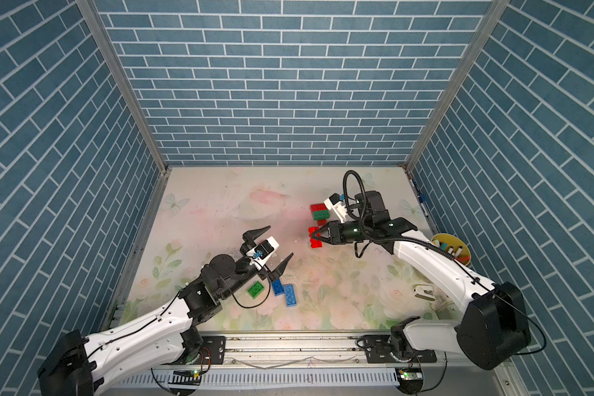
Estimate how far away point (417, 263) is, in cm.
54.3
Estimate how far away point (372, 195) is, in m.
0.65
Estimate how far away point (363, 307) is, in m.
0.84
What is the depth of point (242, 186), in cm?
116.0
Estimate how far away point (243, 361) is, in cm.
74.4
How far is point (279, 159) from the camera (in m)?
1.25
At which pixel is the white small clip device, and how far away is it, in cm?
(421, 290), 84.4 cm
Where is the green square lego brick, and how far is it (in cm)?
(255, 290), 85.2 cm
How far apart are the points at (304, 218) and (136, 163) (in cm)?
71.9
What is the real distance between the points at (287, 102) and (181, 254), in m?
0.70
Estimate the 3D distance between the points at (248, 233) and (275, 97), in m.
0.57
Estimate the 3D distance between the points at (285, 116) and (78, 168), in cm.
72.0
